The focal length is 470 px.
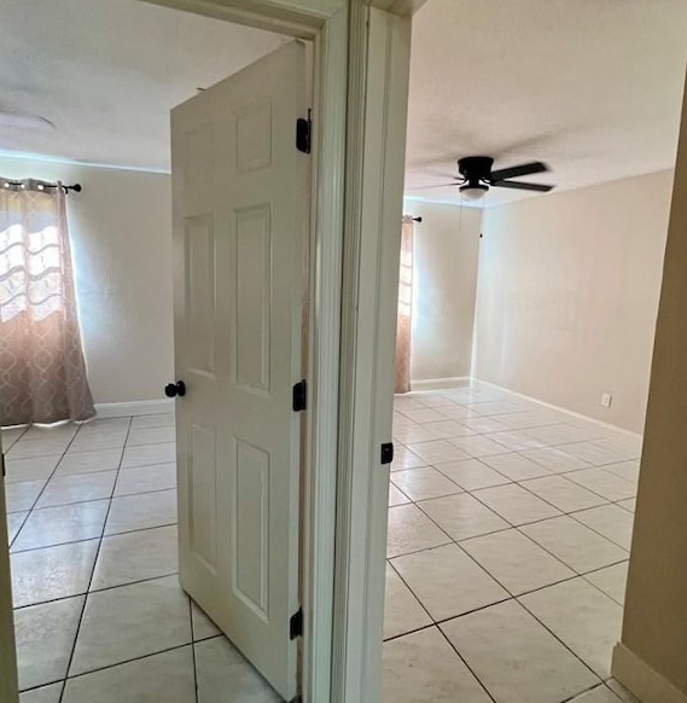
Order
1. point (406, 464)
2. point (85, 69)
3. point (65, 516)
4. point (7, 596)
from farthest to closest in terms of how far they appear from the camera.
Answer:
1. point (406, 464)
2. point (65, 516)
3. point (85, 69)
4. point (7, 596)

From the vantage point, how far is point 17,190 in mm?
3771

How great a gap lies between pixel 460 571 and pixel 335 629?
1069 mm

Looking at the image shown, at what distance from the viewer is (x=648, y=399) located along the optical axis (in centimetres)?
152

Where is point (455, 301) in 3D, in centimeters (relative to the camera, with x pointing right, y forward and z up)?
(139, 587, 62)

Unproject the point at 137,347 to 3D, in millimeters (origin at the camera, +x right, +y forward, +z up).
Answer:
(-1971, 4459, 39)

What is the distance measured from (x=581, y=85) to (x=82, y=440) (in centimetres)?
409

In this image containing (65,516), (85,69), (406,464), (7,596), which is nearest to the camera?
(7,596)

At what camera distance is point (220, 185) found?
5.07 feet

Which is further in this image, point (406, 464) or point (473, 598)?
point (406, 464)

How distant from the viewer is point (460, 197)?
5.25 m

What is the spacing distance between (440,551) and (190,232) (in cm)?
190

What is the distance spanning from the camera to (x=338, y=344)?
1.25 m

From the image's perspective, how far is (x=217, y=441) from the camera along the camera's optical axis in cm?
167

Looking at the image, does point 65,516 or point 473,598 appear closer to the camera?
point 473,598

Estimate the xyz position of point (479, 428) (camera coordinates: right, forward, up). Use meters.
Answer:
(1.26, 4.40, -0.71)

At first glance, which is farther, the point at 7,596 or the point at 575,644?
the point at 575,644

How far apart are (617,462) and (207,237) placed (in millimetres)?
3488

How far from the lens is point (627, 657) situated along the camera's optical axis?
63.5 inches

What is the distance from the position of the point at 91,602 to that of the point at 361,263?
1826 millimetres

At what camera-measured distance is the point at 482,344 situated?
5985mm

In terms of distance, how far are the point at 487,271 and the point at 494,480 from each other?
10.7ft

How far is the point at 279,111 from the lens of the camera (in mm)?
1307
